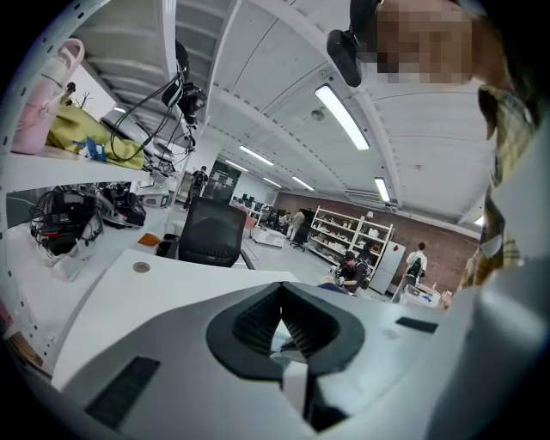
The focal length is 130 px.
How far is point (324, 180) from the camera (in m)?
4.593
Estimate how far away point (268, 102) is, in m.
1.946
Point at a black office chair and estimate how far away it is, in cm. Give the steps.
Location: (210, 232)
Endpoints: (184, 227), (242, 237)
Size in the image = sqrt((242 - 184)**2 + (237 - 227)**2) = 59 px
Real size ~ 47.0 cm
Depth = focal length * real size / size in the image = 130 * 47.0 / 59 = 103.6 cm
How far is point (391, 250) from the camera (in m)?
2.955
